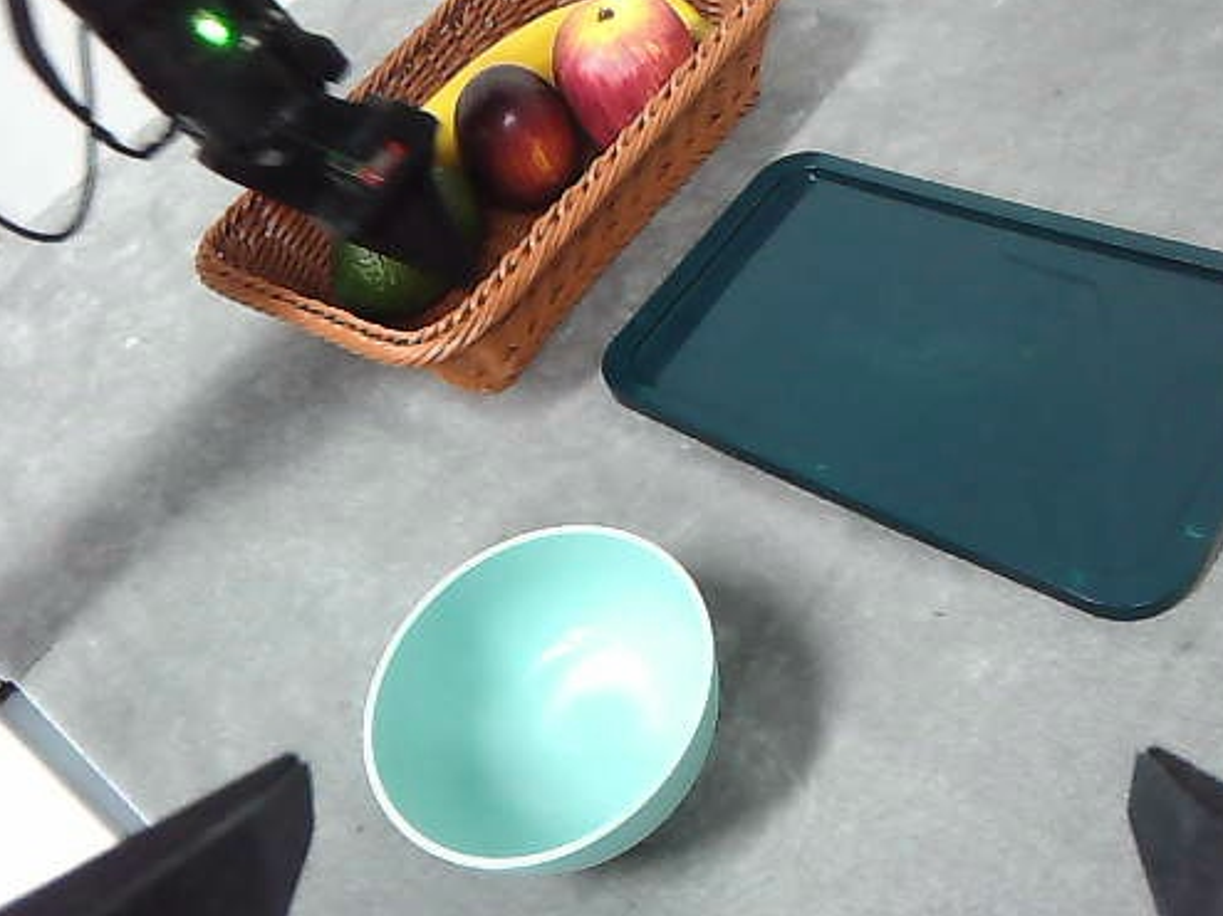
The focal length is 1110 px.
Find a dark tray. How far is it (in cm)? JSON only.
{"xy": [1055, 397], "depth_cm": 43.2}
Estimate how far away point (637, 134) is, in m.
0.50
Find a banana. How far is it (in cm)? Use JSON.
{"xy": [528, 45], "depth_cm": 60.6}
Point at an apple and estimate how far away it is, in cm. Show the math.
Location: (620, 45)
Edges: (568, 100), (664, 3)
Apparent span = sqrt((664 - 568)^2 + (100 - 3)^2) = 136 px
Physical span: about 6.4 cm
Depth = focal length * physical span / apparent span = 1110 * 6.4 / 136 = 52.2 cm
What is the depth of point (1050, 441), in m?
0.42
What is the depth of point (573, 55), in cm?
53.6
